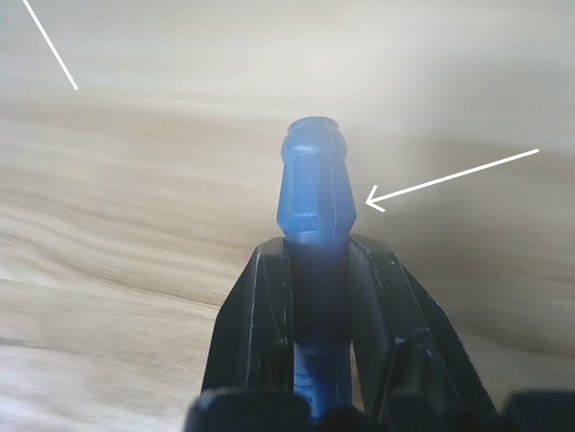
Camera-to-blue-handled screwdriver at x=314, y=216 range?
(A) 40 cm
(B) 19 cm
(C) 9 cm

(C) 9 cm

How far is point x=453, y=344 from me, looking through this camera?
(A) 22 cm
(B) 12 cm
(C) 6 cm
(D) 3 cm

(C) 6 cm

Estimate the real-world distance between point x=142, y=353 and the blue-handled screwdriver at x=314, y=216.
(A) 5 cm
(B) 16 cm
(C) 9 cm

(C) 9 cm

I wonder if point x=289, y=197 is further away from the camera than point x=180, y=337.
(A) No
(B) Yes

(A) No

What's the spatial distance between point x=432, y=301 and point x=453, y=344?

1 cm.

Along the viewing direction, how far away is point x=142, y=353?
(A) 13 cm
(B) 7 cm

(A) 13 cm

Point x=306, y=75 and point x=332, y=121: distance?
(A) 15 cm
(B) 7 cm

(B) 7 cm

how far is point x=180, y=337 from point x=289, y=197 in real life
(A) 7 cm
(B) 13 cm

(A) 7 cm

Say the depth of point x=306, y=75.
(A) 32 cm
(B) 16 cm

(B) 16 cm

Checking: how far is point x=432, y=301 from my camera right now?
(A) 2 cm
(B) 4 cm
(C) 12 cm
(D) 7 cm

(D) 7 cm

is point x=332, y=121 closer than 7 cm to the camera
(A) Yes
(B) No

(B) No

